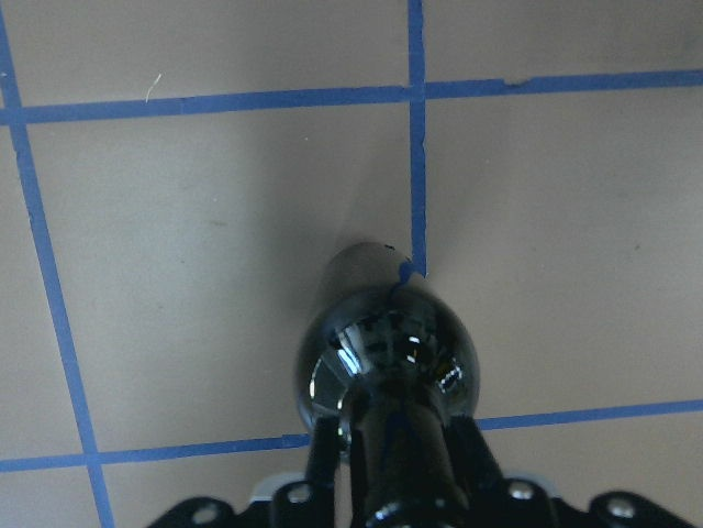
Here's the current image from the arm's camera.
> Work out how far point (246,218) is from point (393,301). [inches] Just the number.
6
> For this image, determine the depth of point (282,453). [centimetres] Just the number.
38
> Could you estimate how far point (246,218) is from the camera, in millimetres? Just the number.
328
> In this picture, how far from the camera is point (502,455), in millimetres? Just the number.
393
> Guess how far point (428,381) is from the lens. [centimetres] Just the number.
18
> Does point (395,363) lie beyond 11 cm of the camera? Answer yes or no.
Yes.
